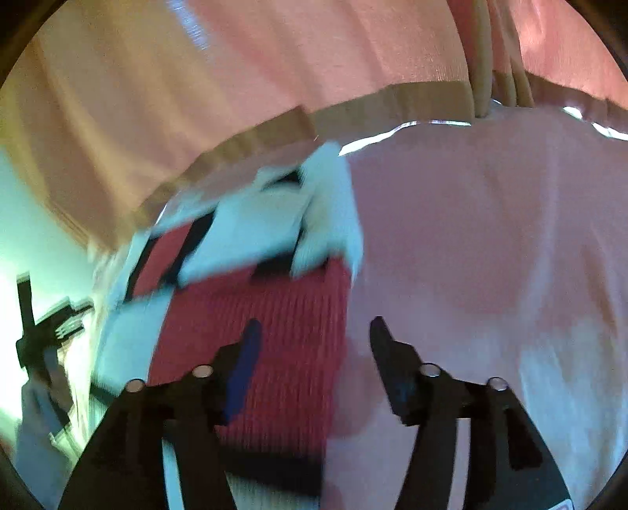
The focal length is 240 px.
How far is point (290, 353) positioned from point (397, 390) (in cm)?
10.1

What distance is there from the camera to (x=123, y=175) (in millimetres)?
374

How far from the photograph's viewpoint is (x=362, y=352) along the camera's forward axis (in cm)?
15.7

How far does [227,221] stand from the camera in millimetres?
288

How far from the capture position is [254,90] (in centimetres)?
31.4

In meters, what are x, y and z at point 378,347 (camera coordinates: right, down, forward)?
(0.028, 0.036, 0.098)

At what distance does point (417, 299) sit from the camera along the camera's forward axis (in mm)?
161

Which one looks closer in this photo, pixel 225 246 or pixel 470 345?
pixel 470 345

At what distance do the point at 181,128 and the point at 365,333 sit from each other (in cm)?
44.7

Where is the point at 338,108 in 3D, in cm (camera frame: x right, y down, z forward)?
(3.4, -21.6, 29.0)

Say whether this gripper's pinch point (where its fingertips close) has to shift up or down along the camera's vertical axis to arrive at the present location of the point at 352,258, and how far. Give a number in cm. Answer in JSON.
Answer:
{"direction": "up", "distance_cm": 4.0}

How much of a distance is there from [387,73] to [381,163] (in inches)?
5.81

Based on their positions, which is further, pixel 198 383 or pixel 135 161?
pixel 135 161

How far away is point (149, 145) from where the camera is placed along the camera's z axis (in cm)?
35.1

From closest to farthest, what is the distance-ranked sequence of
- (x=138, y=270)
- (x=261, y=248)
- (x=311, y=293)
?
(x=311, y=293)
(x=261, y=248)
(x=138, y=270)

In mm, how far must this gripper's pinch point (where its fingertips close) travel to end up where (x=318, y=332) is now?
36

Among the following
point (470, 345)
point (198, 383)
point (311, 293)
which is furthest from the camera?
point (311, 293)

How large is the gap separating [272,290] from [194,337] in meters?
0.099

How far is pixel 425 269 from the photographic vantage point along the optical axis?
17.1 centimetres

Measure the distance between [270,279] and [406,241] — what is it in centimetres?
12.1

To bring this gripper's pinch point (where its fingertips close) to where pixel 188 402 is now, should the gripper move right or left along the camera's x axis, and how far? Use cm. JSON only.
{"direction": "left", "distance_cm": 4.0}

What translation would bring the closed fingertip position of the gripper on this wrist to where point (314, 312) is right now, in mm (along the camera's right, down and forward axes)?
(-1, 0, 44)

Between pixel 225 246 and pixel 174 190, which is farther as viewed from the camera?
pixel 174 190

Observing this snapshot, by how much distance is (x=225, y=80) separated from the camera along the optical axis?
0.950 feet

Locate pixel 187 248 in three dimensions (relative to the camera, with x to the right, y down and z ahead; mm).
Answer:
(-172, -19, 298)

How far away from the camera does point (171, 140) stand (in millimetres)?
363

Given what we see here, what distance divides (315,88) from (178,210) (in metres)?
0.351
